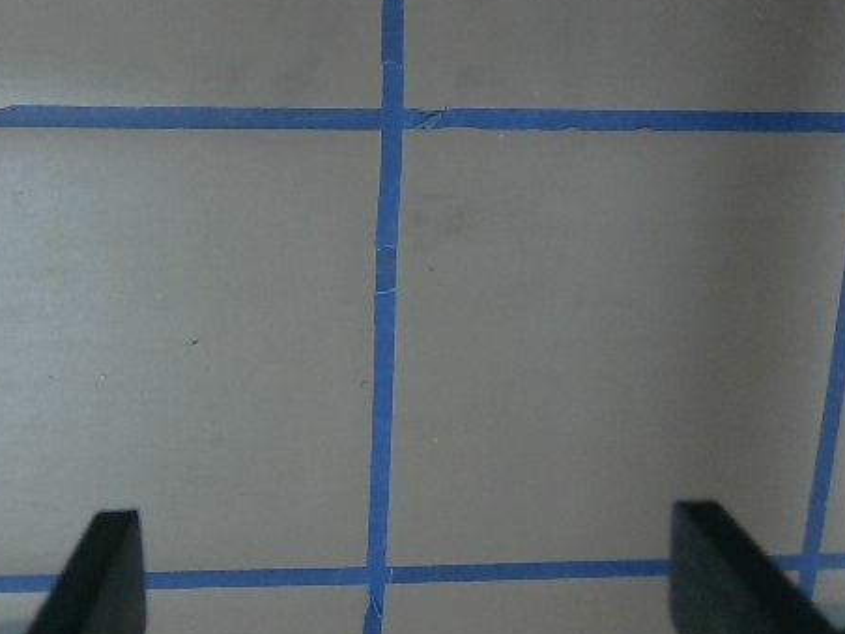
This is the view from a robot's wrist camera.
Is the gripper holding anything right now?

No, the gripper isn't holding anything; there is only empty space between its two dark fingers.

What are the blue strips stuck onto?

The blue strips are on a flat, plain greyish surface.

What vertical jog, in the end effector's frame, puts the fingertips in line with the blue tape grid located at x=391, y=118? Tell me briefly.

7.3 cm up in the wrist view.

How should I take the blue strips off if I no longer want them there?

Peel each strip up slowly from one end, keeping it at a low angle so it doesn't tear.

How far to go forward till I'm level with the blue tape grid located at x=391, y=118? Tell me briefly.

27.0 cm or so.

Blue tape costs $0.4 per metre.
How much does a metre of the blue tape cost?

A metre of the blue tape costs $0.4.

